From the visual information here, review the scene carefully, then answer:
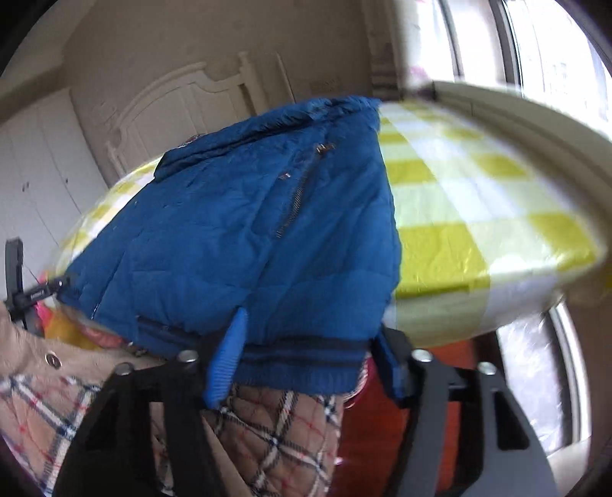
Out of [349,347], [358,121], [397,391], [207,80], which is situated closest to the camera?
[397,391]

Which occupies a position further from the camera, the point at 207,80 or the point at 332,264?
the point at 207,80

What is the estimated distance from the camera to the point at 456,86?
33.7 centimetres

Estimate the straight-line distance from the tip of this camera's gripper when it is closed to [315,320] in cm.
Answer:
3.9

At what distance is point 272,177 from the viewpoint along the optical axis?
0.740 feet

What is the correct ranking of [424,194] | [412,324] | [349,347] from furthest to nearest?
[424,194], [412,324], [349,347]

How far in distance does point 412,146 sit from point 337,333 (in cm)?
24.8

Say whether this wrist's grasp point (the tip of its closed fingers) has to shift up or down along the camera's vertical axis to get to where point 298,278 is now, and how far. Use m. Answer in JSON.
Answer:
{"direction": "up", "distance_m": 0.024}

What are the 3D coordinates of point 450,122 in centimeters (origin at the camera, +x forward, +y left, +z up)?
(29.9, -24.0, 21.7)

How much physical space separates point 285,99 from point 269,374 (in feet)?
4.586

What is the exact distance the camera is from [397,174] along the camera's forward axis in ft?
0.635

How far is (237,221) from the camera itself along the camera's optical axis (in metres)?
0.174

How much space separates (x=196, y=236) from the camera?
0.166m

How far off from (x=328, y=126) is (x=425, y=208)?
0.240 m

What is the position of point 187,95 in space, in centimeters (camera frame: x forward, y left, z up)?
(112.6, 75.1, 100.0)

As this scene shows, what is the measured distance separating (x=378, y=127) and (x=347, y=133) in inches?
3.16

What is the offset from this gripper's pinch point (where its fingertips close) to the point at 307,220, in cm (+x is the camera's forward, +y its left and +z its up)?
(1.8, 0.0, 5.7)

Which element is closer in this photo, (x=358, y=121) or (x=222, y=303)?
(x=222, y=303)

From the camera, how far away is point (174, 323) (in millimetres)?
116

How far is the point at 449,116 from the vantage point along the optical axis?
0.335 m

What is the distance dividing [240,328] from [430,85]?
693mm

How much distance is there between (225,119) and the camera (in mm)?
1233

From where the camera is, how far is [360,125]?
0.912ft

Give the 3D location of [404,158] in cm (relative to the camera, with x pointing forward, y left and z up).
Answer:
(21.8, -10.2, 9.8)

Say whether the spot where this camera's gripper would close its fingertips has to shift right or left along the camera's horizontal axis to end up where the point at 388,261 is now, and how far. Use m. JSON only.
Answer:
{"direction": "right", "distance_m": 0.037}

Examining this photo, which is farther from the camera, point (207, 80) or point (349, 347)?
point (207, 80)

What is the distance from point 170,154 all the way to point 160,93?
1.247m
